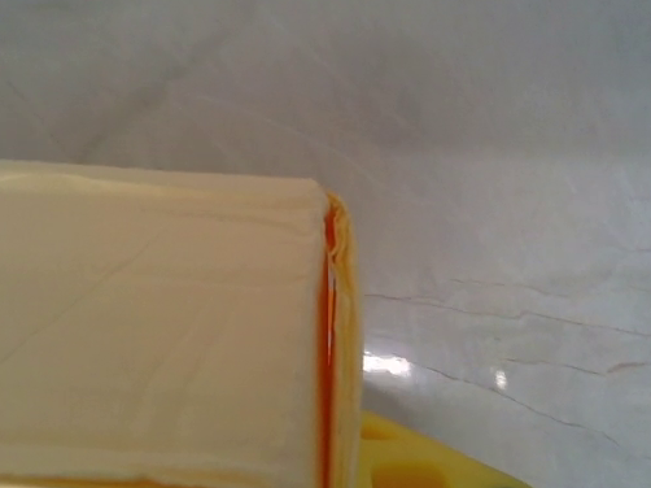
[request] What's the distance from my viewpoint to the surface at [35, 42], in centimeters?
[reply] 15.1 centimetres
[request] Check whether the distance from the camera to the surface at [567, 133] exceeds 10 centimetres. Write 1 for yes and 0 for no.
[reply] 1
[request] camera to the surface at [559, 461] distance pls
Use centimeters.
[reply] 17.7 centimetres
[request] Estimate the camera's range to the surface at [450, 334]. Use centimeters.
[reply] 16.7 centimetres
[request] Need depth of the surface at [324, 79] from the camera. Use centimeters.
[reply] 14.6 centimetres
[request] What's the distance to the surface at [501, 421] from the camera position, in centimeters?
[reply] 17.5 centimetres
[request] Can you measure the surface at [486, 318] to the surface at [501, 421], in centimeters?
[reply] 3.9 centimetres
[request] Give an estimate of the distance between the surface at [559, 461] and the surface at [450, 334]. Use centimeters.
[reply] 6.2 centimetres
